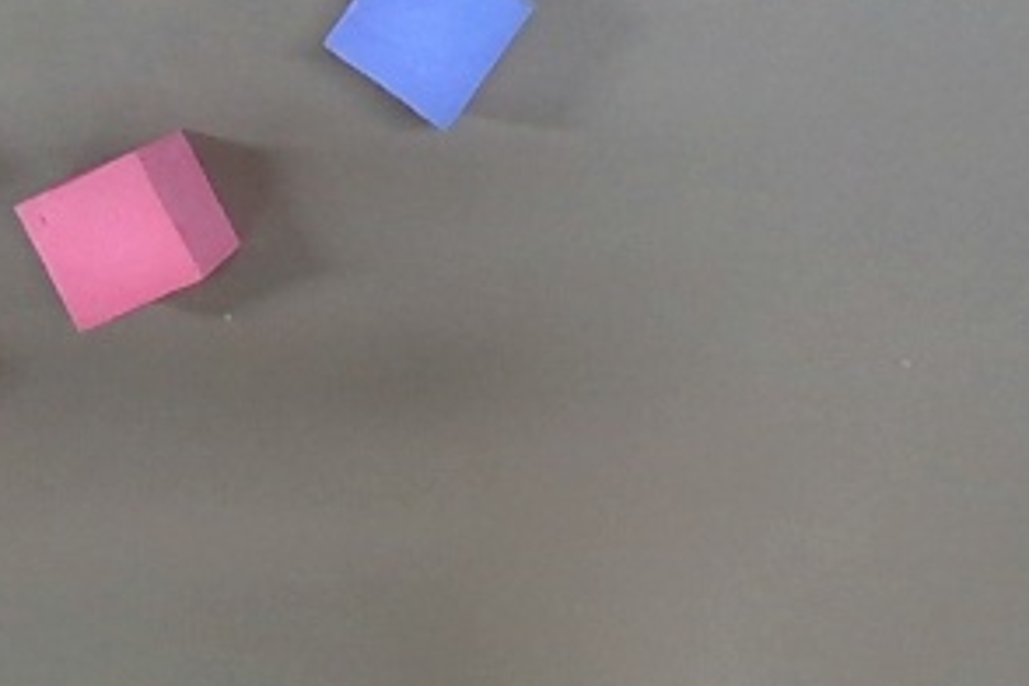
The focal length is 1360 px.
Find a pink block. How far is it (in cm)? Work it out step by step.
Pixel: (131, 232)
Endpoints: (45, 272), (214, 193)
Apparent size = sqrt((214 - 45)^2 + (272 - 193)^2) = 187 px
True size: about 7.7 cm
Depth = focal length * true size / apparent size = 1360 * 7.7 / 187 = 56.0 cm
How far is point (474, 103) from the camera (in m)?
0.599
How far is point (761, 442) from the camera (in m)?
0.629
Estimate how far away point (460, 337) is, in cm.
62.2
